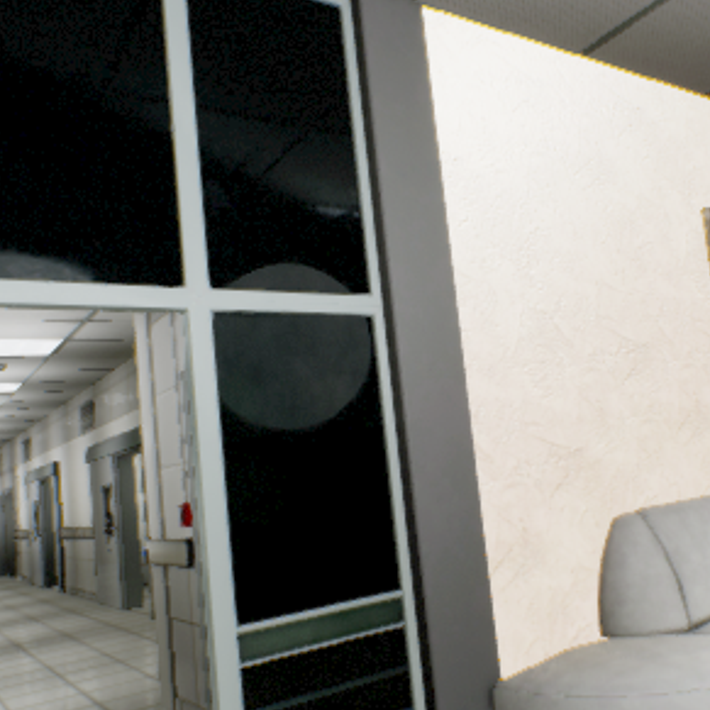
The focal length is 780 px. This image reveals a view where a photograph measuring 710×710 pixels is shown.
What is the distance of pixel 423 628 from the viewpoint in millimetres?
2763

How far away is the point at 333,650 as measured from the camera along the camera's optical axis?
266 centimetres

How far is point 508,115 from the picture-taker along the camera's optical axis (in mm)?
3440

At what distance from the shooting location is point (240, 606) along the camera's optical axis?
8.35 ft

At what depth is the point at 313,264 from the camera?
2.91m

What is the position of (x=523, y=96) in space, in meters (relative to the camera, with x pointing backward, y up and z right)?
(-3.51, 1.17, 0.79)

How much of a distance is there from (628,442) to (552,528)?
622mm

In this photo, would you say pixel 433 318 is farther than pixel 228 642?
Yes

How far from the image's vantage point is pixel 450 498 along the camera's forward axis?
9.44ft

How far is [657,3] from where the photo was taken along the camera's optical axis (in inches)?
131

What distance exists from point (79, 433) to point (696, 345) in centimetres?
1174

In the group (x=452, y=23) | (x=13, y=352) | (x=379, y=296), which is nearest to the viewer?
(x=379, y=296)

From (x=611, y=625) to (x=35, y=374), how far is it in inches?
386

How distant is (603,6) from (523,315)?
1403mm

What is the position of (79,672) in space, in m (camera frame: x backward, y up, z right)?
(-7.23, -2.80, -2.35)

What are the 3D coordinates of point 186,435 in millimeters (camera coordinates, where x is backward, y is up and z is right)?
(-5024, -505, -993)

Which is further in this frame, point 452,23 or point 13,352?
point 13,352

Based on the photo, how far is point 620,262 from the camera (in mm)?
3638

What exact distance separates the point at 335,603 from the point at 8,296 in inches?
55.0

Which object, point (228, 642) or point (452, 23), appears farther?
point (452, 23)

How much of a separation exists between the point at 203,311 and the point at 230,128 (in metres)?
0.69

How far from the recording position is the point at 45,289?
244 centimetres

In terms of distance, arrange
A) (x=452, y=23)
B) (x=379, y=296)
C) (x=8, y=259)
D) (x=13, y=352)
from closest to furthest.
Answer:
(x=8, y=259), (x=379, y=296), (x=452, y=23), (x=13, y=352)
